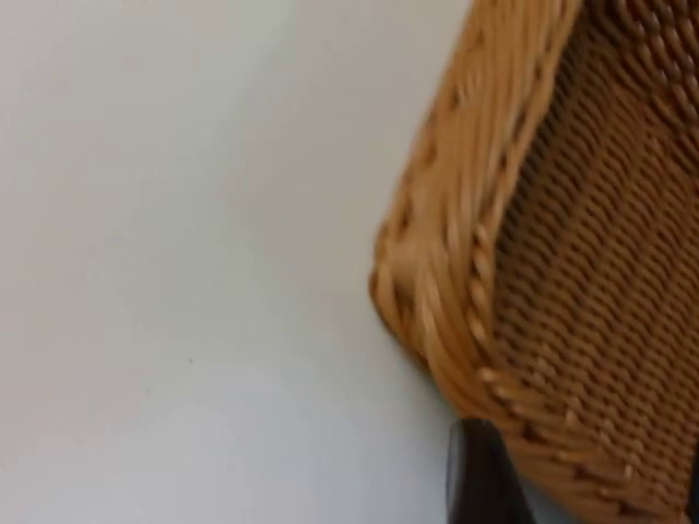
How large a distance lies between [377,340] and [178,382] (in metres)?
0.07

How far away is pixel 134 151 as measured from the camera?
0.19 meters

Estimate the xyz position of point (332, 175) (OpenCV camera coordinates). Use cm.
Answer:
(-0.7, -3.3, 22.6)

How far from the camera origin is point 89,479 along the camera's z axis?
0.18 meters

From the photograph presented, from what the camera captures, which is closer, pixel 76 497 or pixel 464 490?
pixel 464 490

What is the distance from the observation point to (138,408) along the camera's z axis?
18.7cm

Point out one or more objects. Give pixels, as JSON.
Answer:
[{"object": "basket", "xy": [524, 306]}]

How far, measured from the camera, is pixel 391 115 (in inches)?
9.48

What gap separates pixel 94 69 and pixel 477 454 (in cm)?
14.7

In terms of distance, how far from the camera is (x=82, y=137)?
18.1 centimetres

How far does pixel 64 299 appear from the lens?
0.18 meters

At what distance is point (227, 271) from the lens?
0.20 meters

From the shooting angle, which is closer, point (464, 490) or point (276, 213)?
point (464, 490)

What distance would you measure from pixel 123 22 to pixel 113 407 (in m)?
0.11

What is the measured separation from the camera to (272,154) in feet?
0.70

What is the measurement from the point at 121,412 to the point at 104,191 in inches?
2.38

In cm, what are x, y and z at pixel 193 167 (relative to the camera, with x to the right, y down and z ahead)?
(-4.7, -3.1, 19.8)

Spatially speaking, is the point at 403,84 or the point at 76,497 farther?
the point at 403,84
